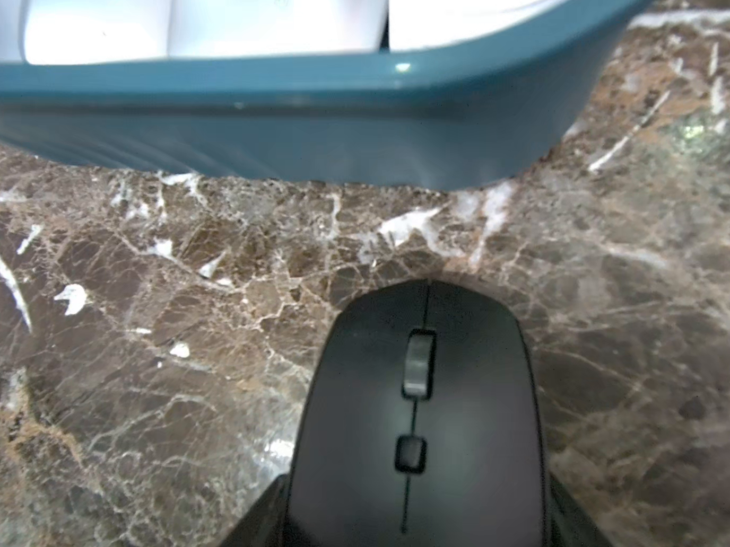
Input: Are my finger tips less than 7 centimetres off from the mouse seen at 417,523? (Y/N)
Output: Y.
